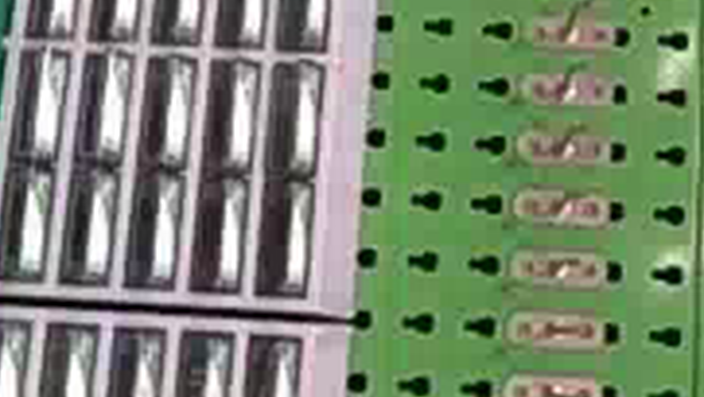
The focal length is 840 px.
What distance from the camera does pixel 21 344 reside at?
1.804 ft

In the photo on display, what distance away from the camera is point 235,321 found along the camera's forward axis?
537 mm

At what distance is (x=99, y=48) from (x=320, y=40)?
14.6 cm

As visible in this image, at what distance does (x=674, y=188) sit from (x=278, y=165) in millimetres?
327

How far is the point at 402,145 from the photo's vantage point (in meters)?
0.699

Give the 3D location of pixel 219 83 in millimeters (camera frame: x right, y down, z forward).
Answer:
(-83, -75, 572)

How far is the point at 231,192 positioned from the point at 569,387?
0.303m

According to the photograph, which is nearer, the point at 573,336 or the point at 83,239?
the point at 83,239

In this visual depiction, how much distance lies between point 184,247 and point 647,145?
373mm

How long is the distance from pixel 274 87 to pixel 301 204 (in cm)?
8.1

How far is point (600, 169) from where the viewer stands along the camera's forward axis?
0.671 meters

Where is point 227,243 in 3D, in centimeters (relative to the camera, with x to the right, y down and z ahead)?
(-7.5, 2.8, 54.7)

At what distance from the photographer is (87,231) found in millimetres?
564

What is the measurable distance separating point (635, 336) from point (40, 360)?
0.425m

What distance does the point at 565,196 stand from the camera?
672mm

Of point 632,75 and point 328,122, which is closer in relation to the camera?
point 328,122

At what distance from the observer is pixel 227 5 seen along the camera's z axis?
58.0 centimetres

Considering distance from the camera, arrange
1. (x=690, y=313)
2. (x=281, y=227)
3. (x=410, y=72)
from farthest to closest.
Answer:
(x=410, y=72) > (x=690, y=313) > (x=281, y=227)

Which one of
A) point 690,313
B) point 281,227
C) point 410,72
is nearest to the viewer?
point 281,227

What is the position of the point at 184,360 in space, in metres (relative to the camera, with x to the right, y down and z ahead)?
(-0.100, 0.100, 0.538)

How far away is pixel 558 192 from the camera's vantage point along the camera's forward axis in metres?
0.673

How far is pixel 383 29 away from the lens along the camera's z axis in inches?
28.96

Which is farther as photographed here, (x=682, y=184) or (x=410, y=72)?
(x=410, y=72)
